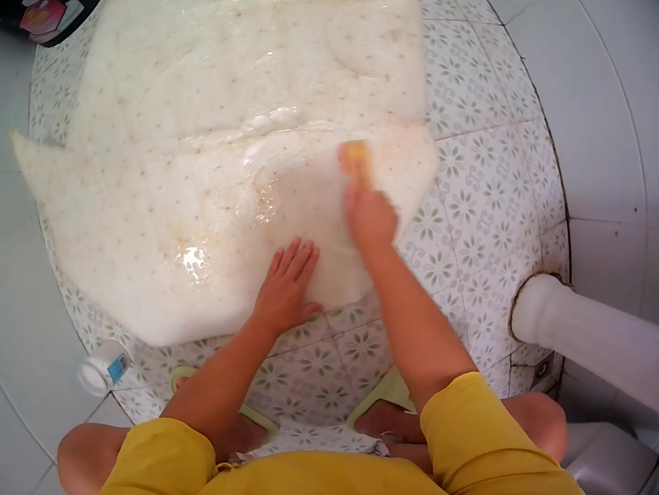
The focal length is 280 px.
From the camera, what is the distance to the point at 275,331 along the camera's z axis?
40.3 centimetres

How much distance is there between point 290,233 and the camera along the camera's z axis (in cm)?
46.4

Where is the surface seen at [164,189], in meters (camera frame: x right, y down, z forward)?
(-0.285, -0.099, 0.415)

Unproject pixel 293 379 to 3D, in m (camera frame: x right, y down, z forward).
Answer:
(-0.073, 0.278, 0.540)

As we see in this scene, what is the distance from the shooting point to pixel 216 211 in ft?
1.431

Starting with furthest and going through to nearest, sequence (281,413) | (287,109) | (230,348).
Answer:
(281,413)
(287,109)
(230,348)

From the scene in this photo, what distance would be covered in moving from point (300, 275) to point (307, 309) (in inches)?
2.40

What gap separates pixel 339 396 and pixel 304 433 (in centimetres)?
14.7

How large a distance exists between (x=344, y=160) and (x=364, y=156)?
0.115 feet

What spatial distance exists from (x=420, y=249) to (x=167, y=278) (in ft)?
1.586

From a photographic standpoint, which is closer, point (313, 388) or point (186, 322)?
point (186, 322)

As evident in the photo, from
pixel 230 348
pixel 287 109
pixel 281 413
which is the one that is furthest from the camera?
pixel 281 413

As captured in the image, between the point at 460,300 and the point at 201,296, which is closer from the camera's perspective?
the point at 201,296

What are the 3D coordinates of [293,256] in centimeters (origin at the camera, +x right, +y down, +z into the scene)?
(-5.9, 1.4, 46.0)

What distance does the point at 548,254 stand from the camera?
62.1cm

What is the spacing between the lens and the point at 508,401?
0.263 m

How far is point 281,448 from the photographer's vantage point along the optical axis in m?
0.568

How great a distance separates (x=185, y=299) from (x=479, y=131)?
0.707 m

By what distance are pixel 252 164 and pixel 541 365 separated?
108.9 cm

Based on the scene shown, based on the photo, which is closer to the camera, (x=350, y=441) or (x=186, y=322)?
(x=186, y=322)

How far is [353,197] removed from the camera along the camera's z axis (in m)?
0.436

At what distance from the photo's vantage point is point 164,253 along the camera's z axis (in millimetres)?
430

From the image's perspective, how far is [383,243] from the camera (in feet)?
1.236
